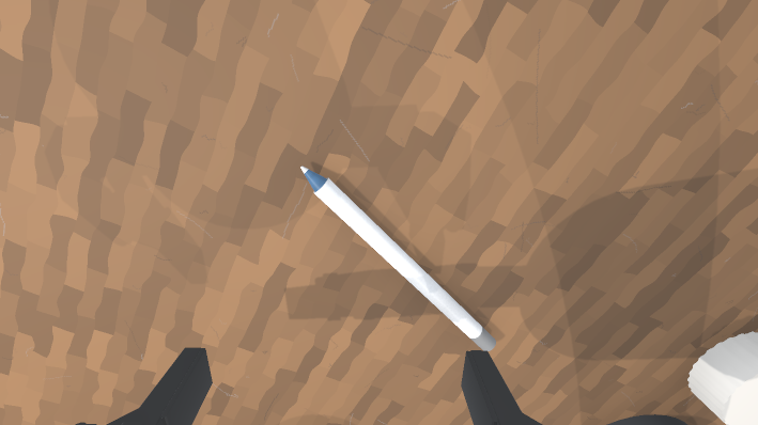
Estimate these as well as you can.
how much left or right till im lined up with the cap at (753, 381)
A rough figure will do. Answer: Estimate: 22 cm to the right.
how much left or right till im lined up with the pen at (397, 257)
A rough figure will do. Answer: Estimate: 3 cm to the right.
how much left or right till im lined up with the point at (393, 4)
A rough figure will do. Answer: Estimate: 2 cm to the right.
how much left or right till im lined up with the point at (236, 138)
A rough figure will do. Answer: Estimate: 4 cm to the left.
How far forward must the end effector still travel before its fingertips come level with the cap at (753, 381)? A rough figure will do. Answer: 3 cm forward.
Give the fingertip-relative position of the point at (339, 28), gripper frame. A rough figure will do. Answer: Go 0 cm to the right, 13 cm up and 4 cm forward.
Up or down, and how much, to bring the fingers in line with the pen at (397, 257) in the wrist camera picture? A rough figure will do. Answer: You need 3 cm up.
